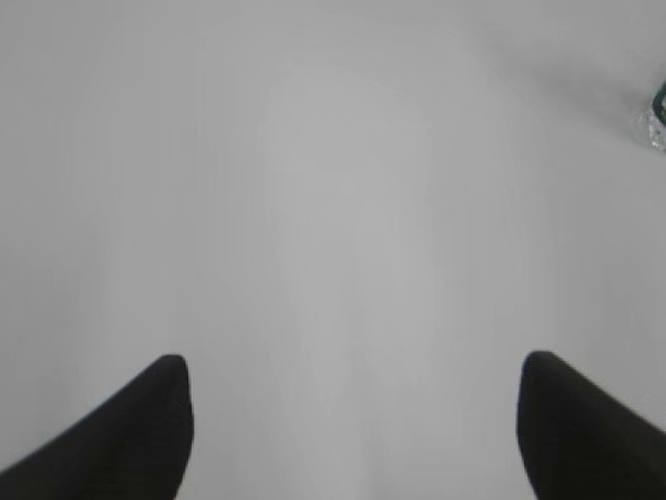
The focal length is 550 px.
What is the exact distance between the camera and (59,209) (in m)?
0.416

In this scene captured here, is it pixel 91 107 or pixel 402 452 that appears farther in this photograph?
pixel 91 107

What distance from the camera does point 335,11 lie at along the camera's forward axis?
499 millimetres

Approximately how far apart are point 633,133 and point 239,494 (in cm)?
36.7

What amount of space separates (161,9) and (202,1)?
38 millimetres

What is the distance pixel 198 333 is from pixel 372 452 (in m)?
0.131

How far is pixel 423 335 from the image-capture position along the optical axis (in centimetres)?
34.9

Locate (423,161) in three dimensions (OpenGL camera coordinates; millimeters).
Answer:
(68, 66, -413)

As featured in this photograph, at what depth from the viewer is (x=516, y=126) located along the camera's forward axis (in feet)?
1.384

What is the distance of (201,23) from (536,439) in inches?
19.43

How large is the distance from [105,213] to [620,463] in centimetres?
39.7

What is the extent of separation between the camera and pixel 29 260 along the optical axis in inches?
15.66

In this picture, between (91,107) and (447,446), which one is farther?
(91,107)

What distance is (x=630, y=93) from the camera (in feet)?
1.409

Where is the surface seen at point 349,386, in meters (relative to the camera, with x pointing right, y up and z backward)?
(0.010, -0.082, -0.338)

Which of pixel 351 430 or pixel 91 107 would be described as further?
pixel 91 107

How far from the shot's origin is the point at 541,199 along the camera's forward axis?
39.0 centimetres

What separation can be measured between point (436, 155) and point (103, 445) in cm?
36.5

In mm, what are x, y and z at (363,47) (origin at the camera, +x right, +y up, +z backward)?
(26, 175, -475)

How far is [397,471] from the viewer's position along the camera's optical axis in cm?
31.3

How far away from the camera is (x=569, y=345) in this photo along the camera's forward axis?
33.9 cm
